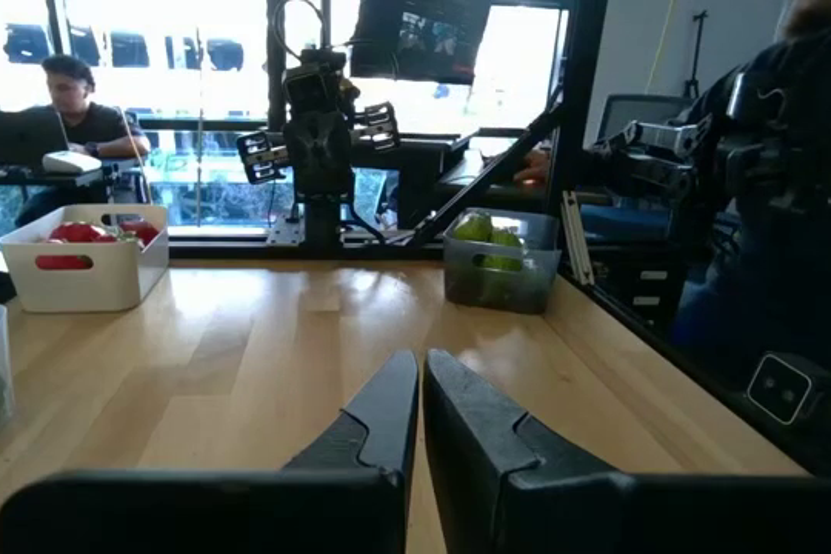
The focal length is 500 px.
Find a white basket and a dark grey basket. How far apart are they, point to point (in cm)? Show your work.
White basket: pixel (111, 287), depth ~ 55.7 cm
Dark grey basket: pixel (511, 291), depth ~ 59.8 cm
Gap in the image plane ~ 46.0 cm
Depth gap = 59.8 - 55.7 = 4.1 cm
Distance = sqrt(gap in the image plane**2 + depth gap**2) = sqrt(46.0**2 + 4.1**2) = 46.2 cm
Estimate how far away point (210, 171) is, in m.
3.382
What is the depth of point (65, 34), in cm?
311.8
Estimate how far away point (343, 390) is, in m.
0.436
